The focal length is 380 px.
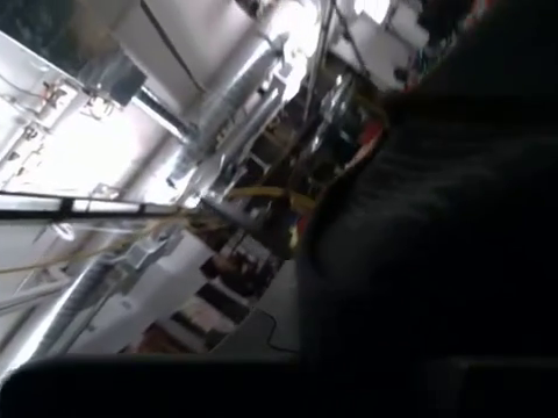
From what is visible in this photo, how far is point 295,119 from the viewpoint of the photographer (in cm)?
457.7

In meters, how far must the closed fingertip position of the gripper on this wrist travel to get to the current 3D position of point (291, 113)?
4.625

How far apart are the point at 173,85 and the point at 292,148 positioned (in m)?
1.671

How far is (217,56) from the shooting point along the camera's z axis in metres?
3.719

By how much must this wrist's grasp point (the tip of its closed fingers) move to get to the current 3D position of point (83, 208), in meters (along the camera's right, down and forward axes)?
(-1.239, -0.022, 2.239)

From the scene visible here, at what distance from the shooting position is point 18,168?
96.67 inches

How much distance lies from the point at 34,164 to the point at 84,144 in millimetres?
402

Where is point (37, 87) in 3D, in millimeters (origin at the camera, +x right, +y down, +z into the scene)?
(-1525, -768, 2365)

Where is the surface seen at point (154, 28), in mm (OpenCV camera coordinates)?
(-914, -1323, 2739)

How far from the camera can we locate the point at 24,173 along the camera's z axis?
249.9 centimetres

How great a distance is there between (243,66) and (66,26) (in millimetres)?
2253

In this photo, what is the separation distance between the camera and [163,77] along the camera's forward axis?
3200mm

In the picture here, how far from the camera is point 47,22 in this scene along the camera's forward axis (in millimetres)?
1697

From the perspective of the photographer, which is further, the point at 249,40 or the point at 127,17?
the point at 249,40

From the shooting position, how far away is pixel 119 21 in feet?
7.923

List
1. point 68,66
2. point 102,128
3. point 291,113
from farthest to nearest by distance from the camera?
point 291,113 → point 102,128 → point 68,66

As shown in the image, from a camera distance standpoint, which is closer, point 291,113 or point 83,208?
point 83,208

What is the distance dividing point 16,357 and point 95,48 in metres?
3.583

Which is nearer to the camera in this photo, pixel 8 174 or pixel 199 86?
pixel 8 174

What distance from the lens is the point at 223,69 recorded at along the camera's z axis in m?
3.898

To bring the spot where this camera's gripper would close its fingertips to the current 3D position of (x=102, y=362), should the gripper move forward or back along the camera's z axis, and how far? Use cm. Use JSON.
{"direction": "back", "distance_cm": 7.5}

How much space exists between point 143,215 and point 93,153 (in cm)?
63.1

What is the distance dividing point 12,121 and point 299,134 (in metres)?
2.970

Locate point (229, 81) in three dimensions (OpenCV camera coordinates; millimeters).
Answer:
(-507, -1308, 3857)

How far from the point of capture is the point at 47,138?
8.142 ft

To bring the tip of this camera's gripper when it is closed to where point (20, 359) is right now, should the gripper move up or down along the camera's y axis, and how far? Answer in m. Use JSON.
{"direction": "down", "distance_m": 1.590}

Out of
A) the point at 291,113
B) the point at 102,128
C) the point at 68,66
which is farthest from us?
the point at 291,113
